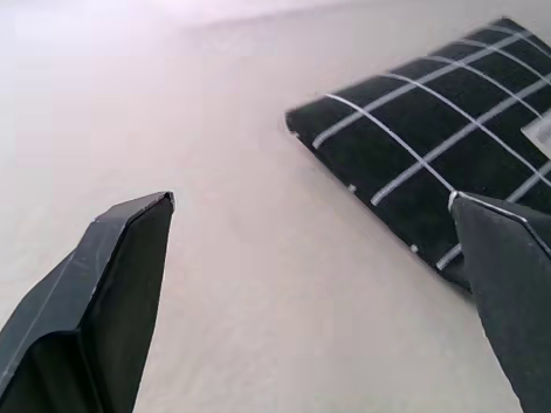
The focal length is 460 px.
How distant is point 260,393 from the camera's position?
0.429 ft

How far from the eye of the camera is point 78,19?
0.678ft

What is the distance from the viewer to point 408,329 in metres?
0.155

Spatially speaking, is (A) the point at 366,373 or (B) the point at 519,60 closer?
(A) the point at 366,373

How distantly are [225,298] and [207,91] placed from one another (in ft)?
0.316

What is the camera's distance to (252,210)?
16.8 centimetres

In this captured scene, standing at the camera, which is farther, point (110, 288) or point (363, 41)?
point (363, 41)

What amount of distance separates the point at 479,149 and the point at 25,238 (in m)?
0.183

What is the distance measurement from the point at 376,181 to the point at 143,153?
9.0cm

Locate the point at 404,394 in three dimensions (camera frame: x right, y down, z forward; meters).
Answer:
(0.039, 0.057, 0.140)

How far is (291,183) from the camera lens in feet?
0.591

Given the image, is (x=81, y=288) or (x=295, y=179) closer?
(x=81, y=288)

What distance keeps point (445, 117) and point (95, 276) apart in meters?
0.186

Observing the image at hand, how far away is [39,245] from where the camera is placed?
0.464 ft

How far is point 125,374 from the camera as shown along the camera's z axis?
7.2 cm

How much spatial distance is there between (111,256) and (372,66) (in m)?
0.200

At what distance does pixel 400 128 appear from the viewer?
0.201 metres

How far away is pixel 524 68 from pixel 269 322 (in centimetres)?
21.3

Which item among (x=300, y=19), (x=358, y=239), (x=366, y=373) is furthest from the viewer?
(x=300, y=19)

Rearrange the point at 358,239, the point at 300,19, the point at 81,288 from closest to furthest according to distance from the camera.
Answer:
1. the point at 81,288
2. the point at 358,239
3. the point at 300,19

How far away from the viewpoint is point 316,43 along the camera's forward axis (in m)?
0.238

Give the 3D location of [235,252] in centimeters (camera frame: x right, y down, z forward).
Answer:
(-1.3, 1.5, 15.6)

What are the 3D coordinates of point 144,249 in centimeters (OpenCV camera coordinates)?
(-2.3, 0.8, 8.0)
